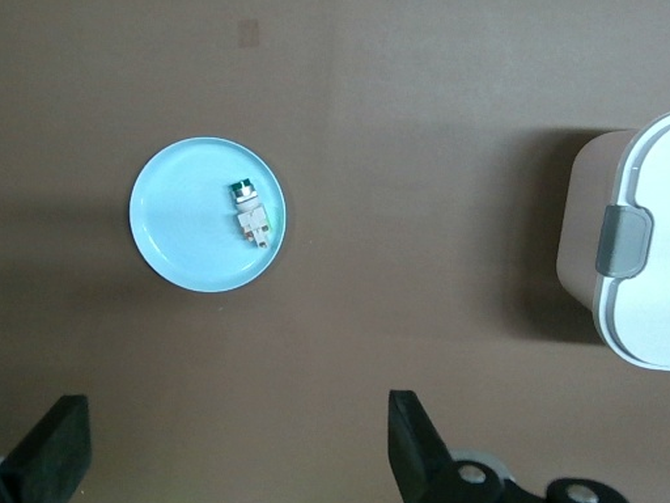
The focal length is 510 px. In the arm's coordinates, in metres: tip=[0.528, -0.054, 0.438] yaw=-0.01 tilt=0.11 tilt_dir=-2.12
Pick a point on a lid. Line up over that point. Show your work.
Lid: pixel (643, 246)
Spot straight below the gripper: (286, 197)
Offset right in the image ≈ 0.319 m
Offset up in the image ≈ -0.025 m
Image right, in the arm's axes = (cos(yaw), sin(yaw)) = (cos(-0.01), sin(-0.01)) = (1.000, -0.010)
Image up, in the arm's axes = (-sin(yaw), cos(yaw)) = (0.010, 1.000)
Move = offset right × image right + offset up × image up = 0.319 × (1.000, -0.010) + (-0.025) × (0.010, 1.000) = (0.319, -0.028) m
New position = tip + move = (0.528, -0.054) + (0.319, -0.028) = (0.847, -0.082) m
Distance to move = √(0.319² + (-0.028)²) = 0.320 m
Lined up already (within 0.02 m)? 0.320 ≥ 0.02, so no
